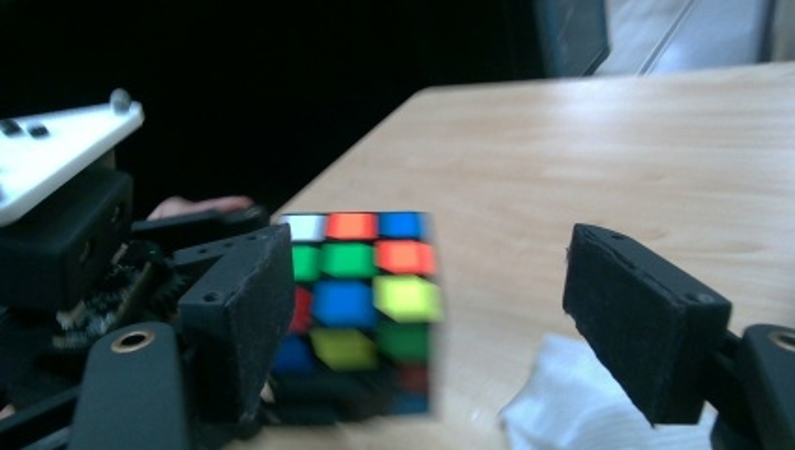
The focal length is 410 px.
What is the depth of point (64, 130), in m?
0.12
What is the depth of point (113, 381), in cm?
5.3
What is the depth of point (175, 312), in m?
0.15
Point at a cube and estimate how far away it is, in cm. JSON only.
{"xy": [362, 302], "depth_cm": 13.0}
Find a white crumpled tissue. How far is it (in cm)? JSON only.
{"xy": [565, 394], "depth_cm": 22.4}
